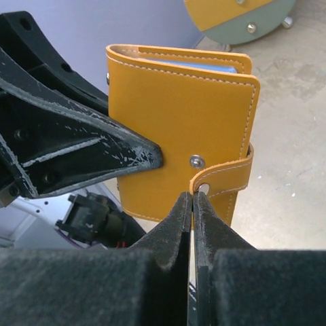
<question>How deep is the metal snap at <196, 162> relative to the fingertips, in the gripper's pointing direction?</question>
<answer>0.021m</answer>
